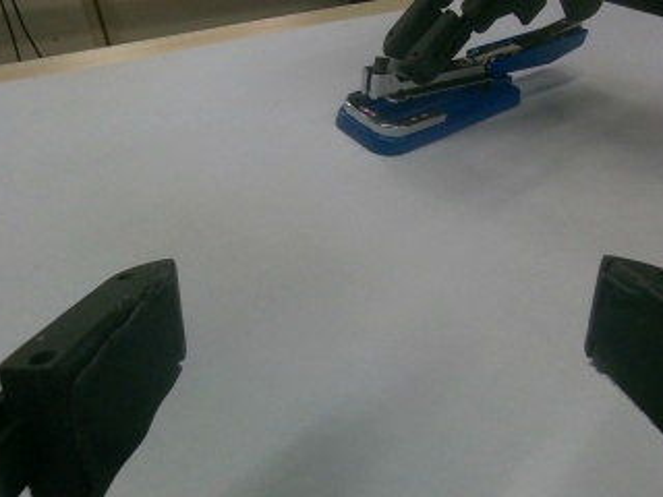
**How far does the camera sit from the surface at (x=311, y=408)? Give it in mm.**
152 millimetres

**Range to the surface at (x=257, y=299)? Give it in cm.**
18.6 centimetres

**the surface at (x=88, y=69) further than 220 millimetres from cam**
yes

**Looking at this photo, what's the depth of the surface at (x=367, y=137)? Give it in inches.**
10.5 inches

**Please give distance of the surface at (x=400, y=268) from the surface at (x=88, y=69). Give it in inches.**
11.3 inches

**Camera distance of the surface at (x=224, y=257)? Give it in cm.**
20.2 centimetres

